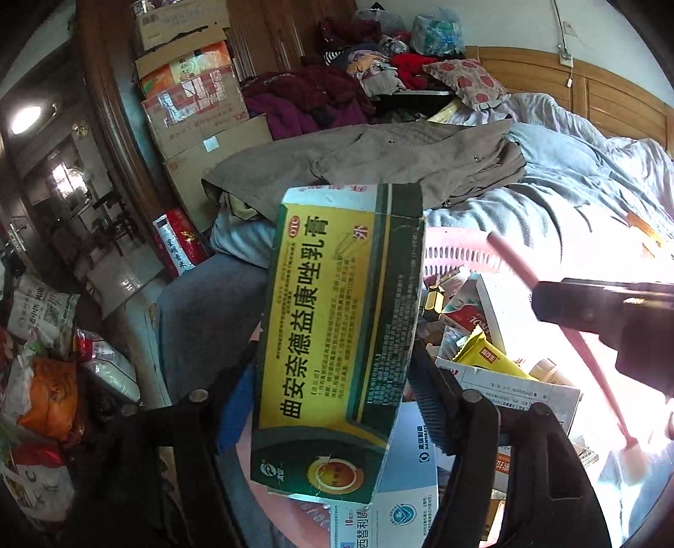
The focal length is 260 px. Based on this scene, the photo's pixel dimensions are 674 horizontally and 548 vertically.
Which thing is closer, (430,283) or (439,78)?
(430,283)

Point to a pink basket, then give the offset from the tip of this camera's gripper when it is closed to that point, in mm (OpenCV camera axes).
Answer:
[458,249], offset (152, -73, 163)

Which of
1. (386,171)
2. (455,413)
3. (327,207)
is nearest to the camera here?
(455,413)

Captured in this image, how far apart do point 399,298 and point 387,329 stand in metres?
0.012

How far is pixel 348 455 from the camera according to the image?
8.5 centimetres

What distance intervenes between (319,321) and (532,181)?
0.648 metres

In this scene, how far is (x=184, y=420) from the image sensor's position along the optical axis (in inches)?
2.38

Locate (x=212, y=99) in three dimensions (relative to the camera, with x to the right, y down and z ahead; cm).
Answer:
(-48.4, -71.3, 76.0)

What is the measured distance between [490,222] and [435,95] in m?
1.149

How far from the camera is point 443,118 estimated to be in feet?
3.359

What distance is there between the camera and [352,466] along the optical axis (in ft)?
0.274

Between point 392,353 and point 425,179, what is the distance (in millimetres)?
441

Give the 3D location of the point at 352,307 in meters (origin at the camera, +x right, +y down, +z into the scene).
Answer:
(0.006, 0.009, 0.090)

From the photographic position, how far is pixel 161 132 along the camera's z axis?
0.696 metres

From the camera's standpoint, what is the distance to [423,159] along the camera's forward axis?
0.461m

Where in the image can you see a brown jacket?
(400,156)

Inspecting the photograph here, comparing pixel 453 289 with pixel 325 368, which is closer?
pixel 325 368

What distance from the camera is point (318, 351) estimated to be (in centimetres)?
9.0

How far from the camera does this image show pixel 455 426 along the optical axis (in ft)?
0.211

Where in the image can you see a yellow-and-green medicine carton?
(337,337)
